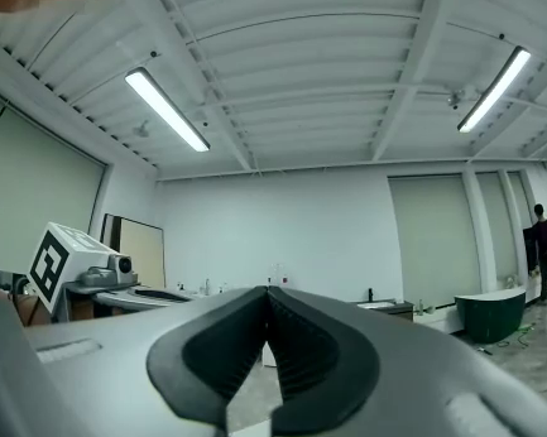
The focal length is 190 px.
Input: What distance is the surface at (268, 96) from the camera at? Use meters. Answer in JSON.
Output: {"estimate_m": 1.7}
Input: How far away does the surface at (302, 283) sit from the point where this was shot? Use meters. Answer in JSON.
Output: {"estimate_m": 2.7}
Input: For this image, is the camera closer to the surface at (334, 289) or not, when compared with the surface at (219, 234)? Answer in JSON.
Output: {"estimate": true}
Input: distance from the surface at (263, 246) to the surface at (334, 289)? Use meters. Answer in JSON.
Output: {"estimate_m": 1.2}
Input: If I drew a straight line from the surface at (268, 96) to the surface at (241, 174), how long would it be? Use meters. Answer in JSON.
Output: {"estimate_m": 1.7}
Input: How far is the surface at (263, 246) from me, looking through this camera? Use meters. Answer in JSON.
Output: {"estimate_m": 2.9}
Input: Calculate the distance from the surface at (219, 234) to the surface at (302, 283). Use meters. Answer in JSON.
Output: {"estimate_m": 1.5}
Input: depth from camera for the surface at (150, 265)
Use meters. Answer in JSON.
Output: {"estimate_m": 2.9}
